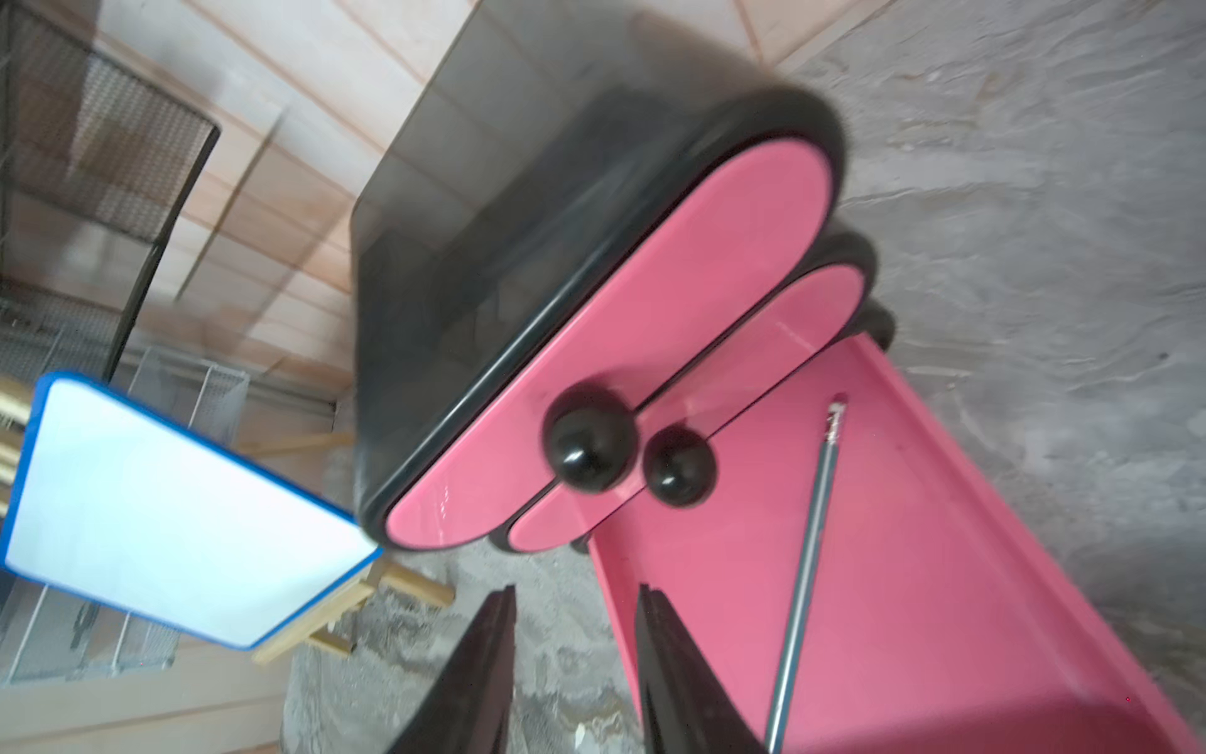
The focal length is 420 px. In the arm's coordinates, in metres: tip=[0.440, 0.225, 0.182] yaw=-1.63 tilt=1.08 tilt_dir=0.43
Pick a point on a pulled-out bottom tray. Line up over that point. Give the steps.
Pulled-out bottom tray: pixel (961, 653)
Spot straight below the gripper: (800, 597)
Gap right in the image ≈ 0.054 m
Gap up in the image ≈ -0.017 m
Image right, in the arm's axes = (cos(yaw), sin(yaw)) = (cos(-1.63), sin(-1.63)) = (-0.059, -0.998)
Image up, in the arm's axes = (-sin(yaw), cos(yaw)) = (0.998, -0.059)
Move = gap right · image right + gap up · image up = 0.054 · (-0.059, -0.998) + (-0.017) · (0.998, -0.059) = (-0.020, -0.053) m
Target = tip + move = (0.440, 0.225) + (-0.020, -0.053) = (0.420, 0.172) m
Distance to move = √((-0.020)² + (-0.053)²) = 0.057 m
Lined up to begin with (within 0.02 m)? 0.057 ≥ 0.02, so no
